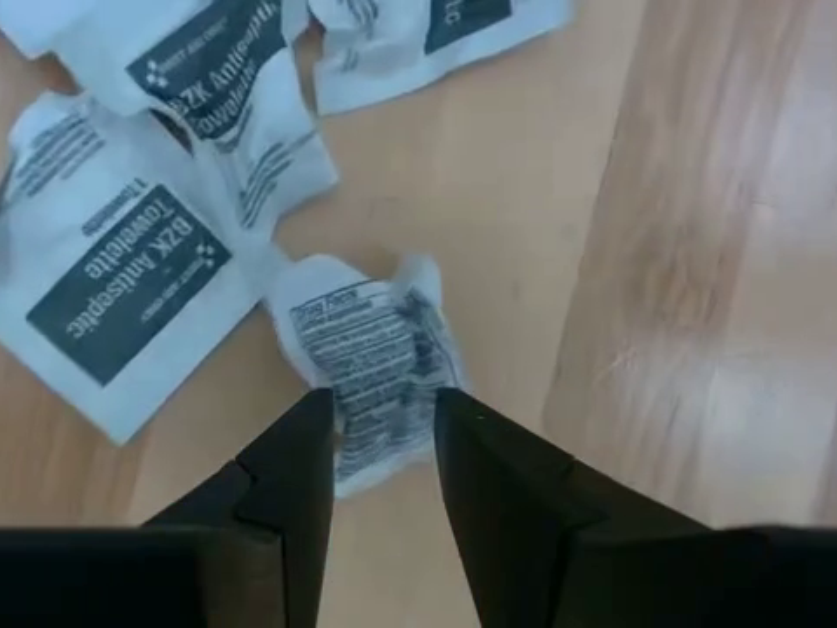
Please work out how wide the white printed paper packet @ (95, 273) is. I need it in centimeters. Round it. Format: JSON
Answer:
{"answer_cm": 5}
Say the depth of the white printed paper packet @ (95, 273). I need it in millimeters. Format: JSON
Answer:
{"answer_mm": 107}
